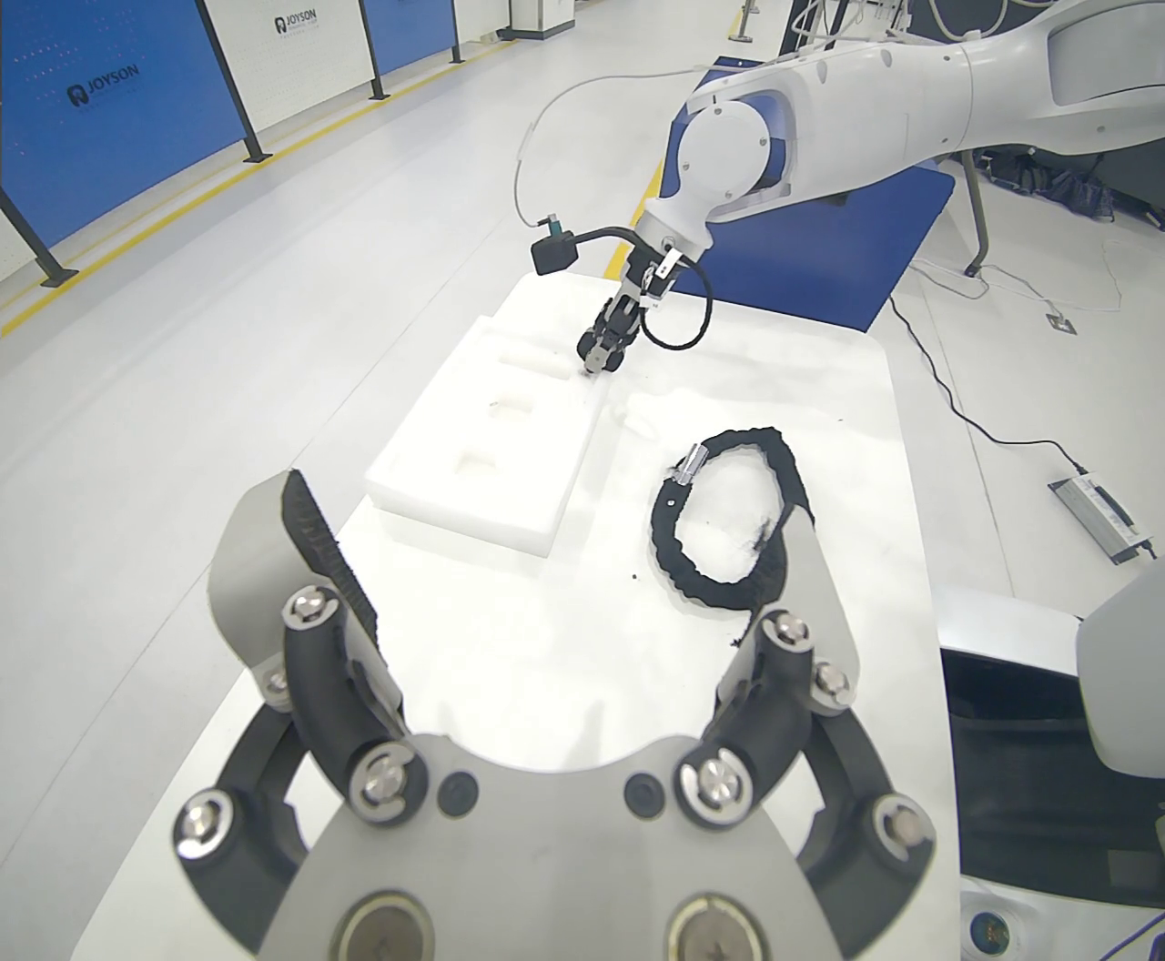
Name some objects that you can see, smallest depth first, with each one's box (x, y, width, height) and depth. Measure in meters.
1. white foam block: [365, 309, 244, 248], 0.485 m
2. blue table: [660, 109, 294, 222], 0.671 m
3. white partition panel: [207, 0, 165, 130], 2.617 m
4. blue partition panel: [365, 0, 90, 74], 3.421 m
5. white partition panel: [454, 0, 56, 43], 4.226 m

